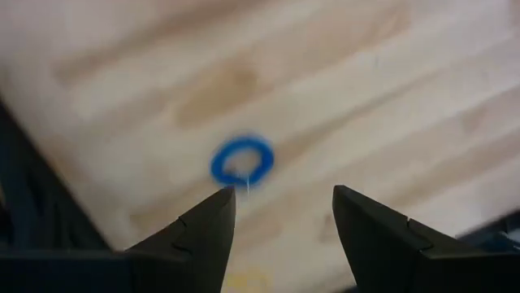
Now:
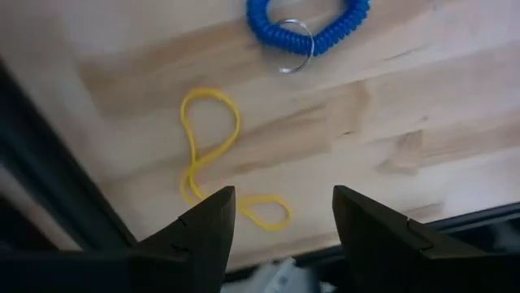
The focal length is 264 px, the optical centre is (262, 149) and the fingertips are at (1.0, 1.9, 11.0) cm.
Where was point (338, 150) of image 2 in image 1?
[288, 230]
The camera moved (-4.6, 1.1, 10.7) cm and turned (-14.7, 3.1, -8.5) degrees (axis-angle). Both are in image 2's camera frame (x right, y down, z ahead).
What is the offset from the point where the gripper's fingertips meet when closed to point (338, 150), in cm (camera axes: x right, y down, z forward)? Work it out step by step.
In image 1: (288, 230)
Lens distortion: small
Without the rotation = (288, 230) rotated by (14.7, -3.1, 8.5) degrees = (266, 162)
Disparity in x = 266 - 338 = -72 px
Pixels from centre = 266 - 262 = 4 px
Depth = (focal length * move right - pixels from centre * move ahead) / disparity = (264 * (-4.6) - 4 * 10.7) / (-72) = (-1214.4 - 42.8) / (-72) = -1257.2 / (-72) = 17.5 cm
Right of the camera = (x - centre x) * depth / focal length = (338 - 262) * 17.5 / 264 = 5.0 cm
Down from the camera = (y - centre y) * depth / focal length = (150 - 149) * 17.5 / 264 = 0.1 cm
Offset = (right, down, depth) - fingertips = (5.0, 0.1, 17.5) - (1.0, 1.9, 11.0) = (4.0, -1.8, 6.5) cm
Would the fingertips close on that exact spot? no
